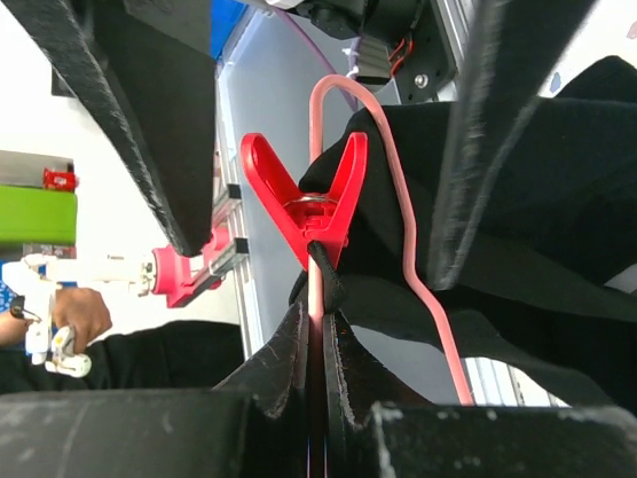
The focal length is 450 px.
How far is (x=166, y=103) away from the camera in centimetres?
10.9

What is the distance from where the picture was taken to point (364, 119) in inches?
6.30

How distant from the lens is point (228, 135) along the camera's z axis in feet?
3.01

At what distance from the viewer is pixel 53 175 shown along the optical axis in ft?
7.17

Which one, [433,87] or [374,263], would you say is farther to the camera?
[433,87]

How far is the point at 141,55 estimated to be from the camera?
98mm

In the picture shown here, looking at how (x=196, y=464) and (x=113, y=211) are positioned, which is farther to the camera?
(x=113, y=211)

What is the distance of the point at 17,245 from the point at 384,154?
94.60 inches

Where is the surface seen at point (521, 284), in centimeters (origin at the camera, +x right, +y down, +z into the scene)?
(8.7, 2.0, 19.0)

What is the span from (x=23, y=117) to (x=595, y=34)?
2.50 meters

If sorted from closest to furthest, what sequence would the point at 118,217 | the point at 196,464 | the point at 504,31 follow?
the point at 196,464 → the point at 504,31 → the point at 118,217

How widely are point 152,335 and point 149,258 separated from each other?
18.0cm

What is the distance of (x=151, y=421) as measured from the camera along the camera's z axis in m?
0.03

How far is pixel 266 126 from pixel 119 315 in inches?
62.70

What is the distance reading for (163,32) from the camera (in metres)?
0.10

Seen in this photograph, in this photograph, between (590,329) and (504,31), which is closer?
(504,31)

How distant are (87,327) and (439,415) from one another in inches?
36.89

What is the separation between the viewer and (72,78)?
0.09m

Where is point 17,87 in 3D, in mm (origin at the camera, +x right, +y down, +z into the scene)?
(-1458, -732, 2205)

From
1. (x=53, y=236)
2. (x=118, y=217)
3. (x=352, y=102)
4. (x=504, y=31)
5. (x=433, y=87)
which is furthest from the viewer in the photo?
(x=118, y=217)

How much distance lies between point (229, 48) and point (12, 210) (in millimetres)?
1705

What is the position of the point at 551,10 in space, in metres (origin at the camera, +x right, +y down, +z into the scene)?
(0.033, -0.033, 0.065)

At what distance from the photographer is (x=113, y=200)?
2.28 meters
